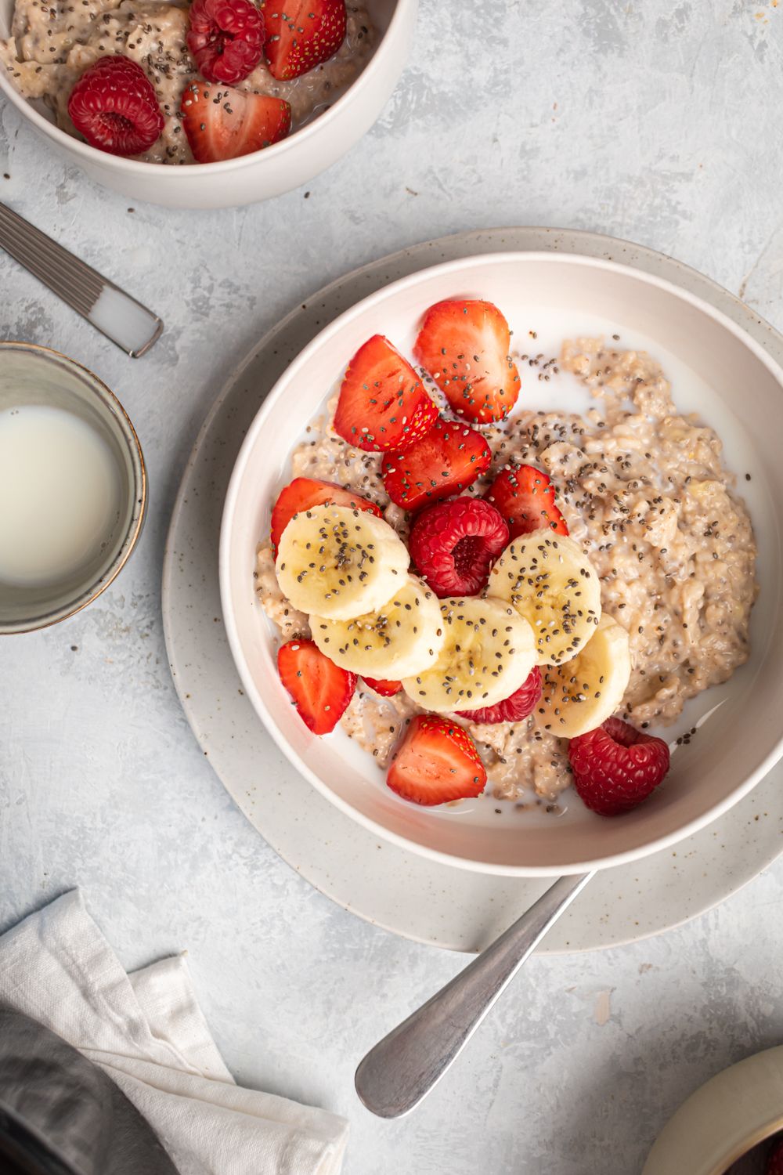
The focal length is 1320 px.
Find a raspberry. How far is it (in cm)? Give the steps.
Location: (616, 766)
Edges: (574, 779), (668, 751)
Span in pixels = √((668 - 574)² + (779 - 751)²) = 98 px
Actual span ≈ 2.8 cm
Distance from the camera = focal length × actual span / span in pixels = 1320 × 2.8 / 98 = 37.7 cm
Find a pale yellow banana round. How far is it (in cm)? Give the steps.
Location: (550, 592)
Edges: (522, 535), (578, 652)
Span in pixels = √((578 - 522)² + (652 - 535)²) = 130 px
Actual span ≈ 3.6 cm
Distance from the camera = focal length × actual span / span in pixels = 1320 × 3.6 / 130 = 36.6 cm
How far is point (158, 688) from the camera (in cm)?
40.2
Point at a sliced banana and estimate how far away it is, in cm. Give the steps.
Location: (475, 657)
Edges: (425, 707), (517, 612)
Span in pixels = √((517 - 425)² + (707 - 612)²) = 132 px
Actual span ≈ 3.6 cm
Distance from the camera = focal length × actual span / span in pixels = 1320 × 3.6 / 132 = 36.0 cm
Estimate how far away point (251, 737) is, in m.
0.385
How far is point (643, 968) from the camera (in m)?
0.415
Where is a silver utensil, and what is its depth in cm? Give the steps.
Location: (454, 1010)
Edges: (368, 1107), (593, 872)
Span in pixels = √((593 - 368)² + (1107 - 872)²) = 325 px
Actual span ≈ 9.5 cm
Distance from the camera = focal length × actual span / span in pixels = 1320 × 9.5 / 325 = 38.6 cm
